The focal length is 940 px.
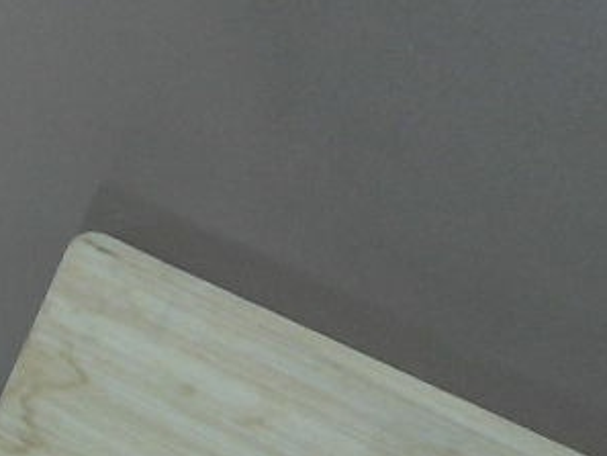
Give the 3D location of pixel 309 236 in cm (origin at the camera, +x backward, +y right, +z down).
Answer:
(-26.2, 0.2, 0.2)

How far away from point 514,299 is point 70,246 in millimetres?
120

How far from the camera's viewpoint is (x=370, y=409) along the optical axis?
0.246m

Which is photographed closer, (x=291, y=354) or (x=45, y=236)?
(x=291, y=354)

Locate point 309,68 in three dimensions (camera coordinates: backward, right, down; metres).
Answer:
(-0.262, 0.002, -0.045)

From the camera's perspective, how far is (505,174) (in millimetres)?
257

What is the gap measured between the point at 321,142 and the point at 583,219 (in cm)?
7.3

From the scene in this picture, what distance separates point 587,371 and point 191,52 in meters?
0.139

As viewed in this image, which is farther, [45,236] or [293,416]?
[45,236]

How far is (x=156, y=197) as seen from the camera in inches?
10.47

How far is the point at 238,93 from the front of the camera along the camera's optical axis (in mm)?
264

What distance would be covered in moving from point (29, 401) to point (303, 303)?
0.254 feet

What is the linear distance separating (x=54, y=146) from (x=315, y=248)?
81 millimetres

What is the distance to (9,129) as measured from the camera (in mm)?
270

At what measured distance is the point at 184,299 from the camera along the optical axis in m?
0.250

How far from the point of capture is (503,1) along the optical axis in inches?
10.09

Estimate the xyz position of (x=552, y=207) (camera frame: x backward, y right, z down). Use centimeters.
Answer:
(-25.6, 6.7, -0.6)

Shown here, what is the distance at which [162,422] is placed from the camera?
25.0cm

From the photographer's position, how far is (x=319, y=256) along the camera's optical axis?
0.262 m

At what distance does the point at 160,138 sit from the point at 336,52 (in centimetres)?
5.5
